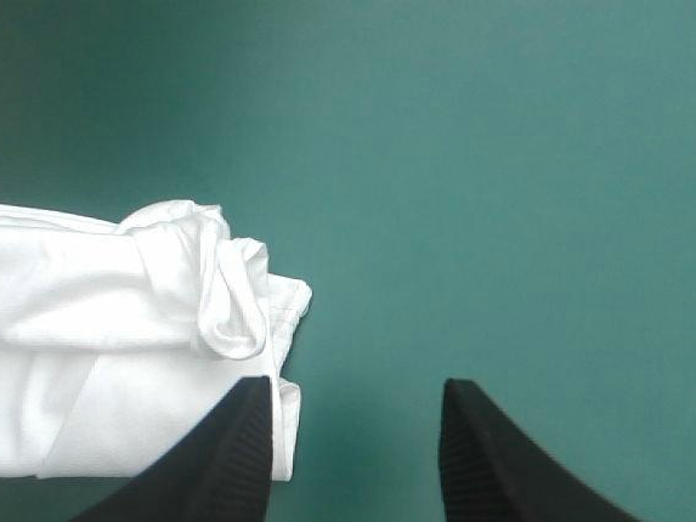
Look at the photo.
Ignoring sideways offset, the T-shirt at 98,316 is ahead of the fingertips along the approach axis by 6.3 in.
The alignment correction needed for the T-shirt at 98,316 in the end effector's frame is 4.9 in left and 2.1 in down.
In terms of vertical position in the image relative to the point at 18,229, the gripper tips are further down.
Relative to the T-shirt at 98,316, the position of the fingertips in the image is lower.
